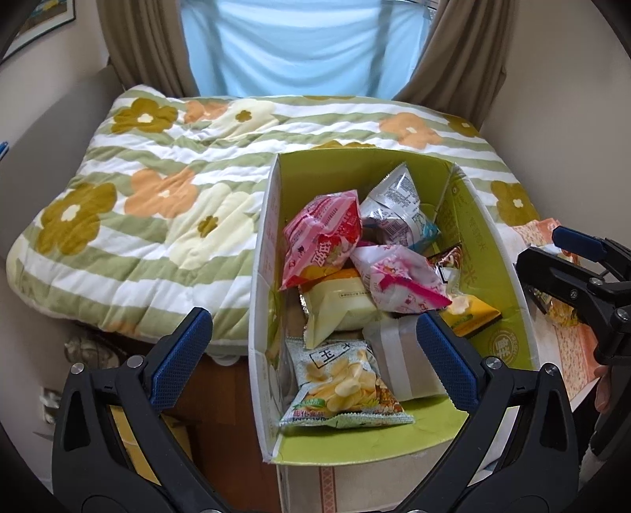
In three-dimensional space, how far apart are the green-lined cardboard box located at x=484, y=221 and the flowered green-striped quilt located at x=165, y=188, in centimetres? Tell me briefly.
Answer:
I'd say 79.1 cm.
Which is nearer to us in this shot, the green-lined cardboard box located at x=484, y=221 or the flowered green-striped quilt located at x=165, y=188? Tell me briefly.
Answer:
The green-lined cardboard box is the nearer one.
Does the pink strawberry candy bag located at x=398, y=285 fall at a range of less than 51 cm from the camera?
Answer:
yes
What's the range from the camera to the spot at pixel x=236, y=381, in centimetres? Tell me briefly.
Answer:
Approximately 76.0 cm.
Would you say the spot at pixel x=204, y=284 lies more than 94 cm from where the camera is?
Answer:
no
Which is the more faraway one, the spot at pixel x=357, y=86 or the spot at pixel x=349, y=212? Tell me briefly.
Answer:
The spot at pixel x=357, y=86 is further away.
